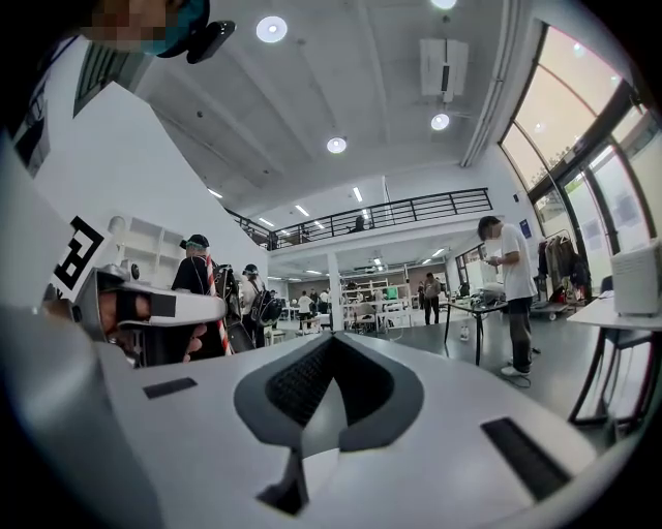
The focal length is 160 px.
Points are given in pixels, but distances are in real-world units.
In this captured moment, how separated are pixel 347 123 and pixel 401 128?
184.4 cm

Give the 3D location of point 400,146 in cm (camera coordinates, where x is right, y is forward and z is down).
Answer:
(240.5, 468.1, -413.6)

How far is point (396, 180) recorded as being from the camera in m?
5.25

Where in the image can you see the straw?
[211,277]

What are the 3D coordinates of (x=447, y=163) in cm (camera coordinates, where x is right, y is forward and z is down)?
(389.2, 418.4, -332.5)

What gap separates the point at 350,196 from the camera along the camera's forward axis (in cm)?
731.1

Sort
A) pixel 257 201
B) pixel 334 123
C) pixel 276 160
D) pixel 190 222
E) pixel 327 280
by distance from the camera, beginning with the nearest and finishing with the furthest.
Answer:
1. pixel 190 222
2. pixel 334 123
3. pixel 276 160
4. pixel 257 201
5. pixel 327 280

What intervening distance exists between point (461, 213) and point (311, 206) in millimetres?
6600

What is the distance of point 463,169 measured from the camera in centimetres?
409.0

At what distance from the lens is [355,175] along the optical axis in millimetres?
5267

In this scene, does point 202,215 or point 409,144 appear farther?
point 409,144

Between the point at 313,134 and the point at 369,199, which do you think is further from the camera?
the point at 369,199

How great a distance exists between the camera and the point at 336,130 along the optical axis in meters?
4.39

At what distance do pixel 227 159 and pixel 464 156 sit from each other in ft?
28.65

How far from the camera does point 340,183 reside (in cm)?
543.0

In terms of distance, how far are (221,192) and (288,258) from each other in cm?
536.4

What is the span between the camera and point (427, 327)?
139.98 inches

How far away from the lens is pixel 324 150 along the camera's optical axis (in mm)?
5293
